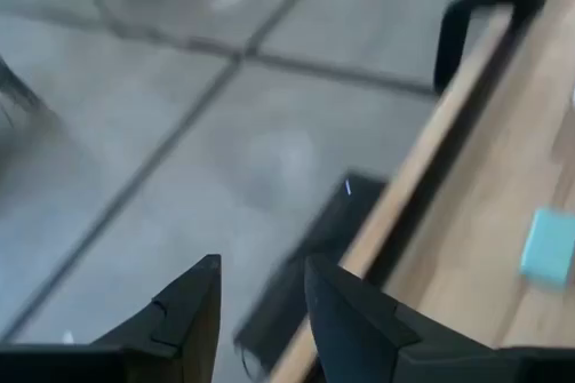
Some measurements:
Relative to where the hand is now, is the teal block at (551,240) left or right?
Right.
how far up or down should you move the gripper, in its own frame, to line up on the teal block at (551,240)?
Down: 2.9 in.
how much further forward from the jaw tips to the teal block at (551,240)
7.1 in.
